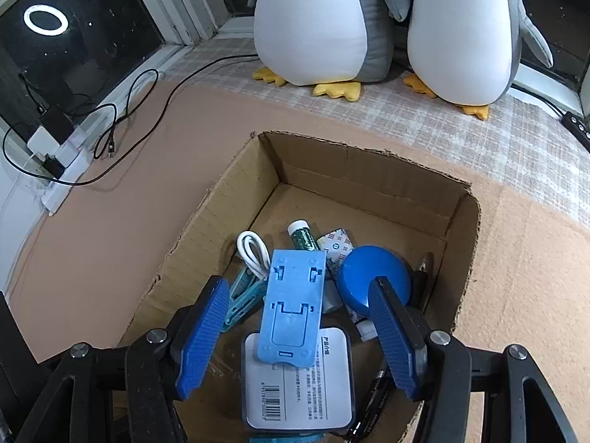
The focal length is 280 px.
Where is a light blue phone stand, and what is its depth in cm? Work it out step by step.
Pixel: (294, 307)
Endpoints: (264, 302), (322, 311)
Span in pixels = sqrt((322 - 264)^2 + (311 - 302)^2) = 59 px
Actual span ≈ 3.7 cm
Distance from the camera = focal length * actual span / span in pixels = 280 * 3.7 / 59 = 17.6 cm
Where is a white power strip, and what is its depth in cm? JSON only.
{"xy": [68, 176], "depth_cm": 35.3}
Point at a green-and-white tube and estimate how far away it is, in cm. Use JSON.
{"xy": [300, 234], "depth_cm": 20.4}
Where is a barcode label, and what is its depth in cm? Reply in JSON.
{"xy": [298, 389], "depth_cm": 14.3}
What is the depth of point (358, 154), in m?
0.182
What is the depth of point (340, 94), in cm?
30.0
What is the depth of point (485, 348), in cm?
15.0
